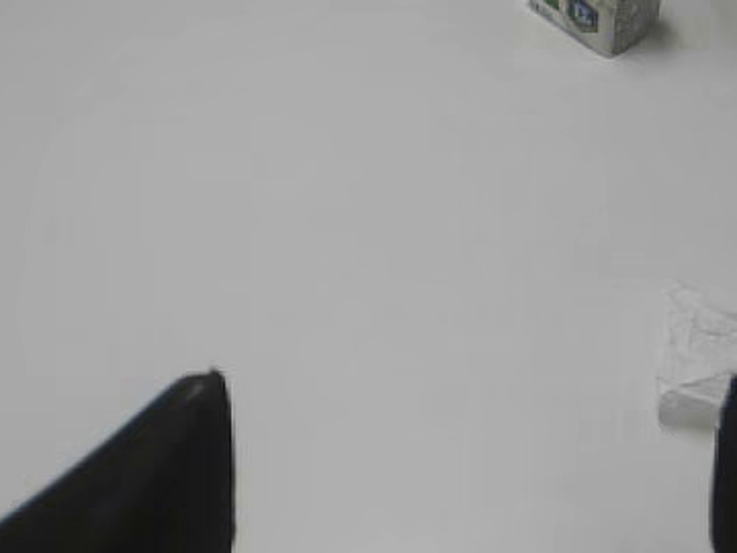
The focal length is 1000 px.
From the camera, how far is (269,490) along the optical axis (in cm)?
38.4

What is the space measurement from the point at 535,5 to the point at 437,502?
0.937 feet

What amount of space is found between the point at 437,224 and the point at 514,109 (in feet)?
0.272

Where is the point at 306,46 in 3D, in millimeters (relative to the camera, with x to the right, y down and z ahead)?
(-34, -124, 537)

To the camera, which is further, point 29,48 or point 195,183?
point 29,48

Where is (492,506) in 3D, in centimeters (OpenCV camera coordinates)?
(4.5, 8.3, 37.0)

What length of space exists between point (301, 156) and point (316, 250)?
0.060 m

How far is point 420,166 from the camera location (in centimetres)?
47.5

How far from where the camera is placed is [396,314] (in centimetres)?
42.5

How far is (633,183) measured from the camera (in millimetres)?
455

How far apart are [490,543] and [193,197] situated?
8.42 inches

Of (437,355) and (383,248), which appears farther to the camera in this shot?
(383,248)

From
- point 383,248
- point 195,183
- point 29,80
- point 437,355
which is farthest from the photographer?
point 29,80

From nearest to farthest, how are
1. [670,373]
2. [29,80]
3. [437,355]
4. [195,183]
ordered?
[670,373], [437,355], [195,183], [29,80]

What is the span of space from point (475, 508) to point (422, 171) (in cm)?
16.9

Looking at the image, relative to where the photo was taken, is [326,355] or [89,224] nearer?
[326,355]

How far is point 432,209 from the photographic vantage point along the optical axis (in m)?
0.458

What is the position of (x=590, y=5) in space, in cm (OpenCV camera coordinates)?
(11.2, -13.7, 49.1)

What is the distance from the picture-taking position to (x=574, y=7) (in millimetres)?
503

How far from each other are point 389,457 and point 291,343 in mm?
67

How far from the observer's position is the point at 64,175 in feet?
1.623

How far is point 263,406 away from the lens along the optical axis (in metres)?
0.406

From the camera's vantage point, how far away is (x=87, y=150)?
0.503 m
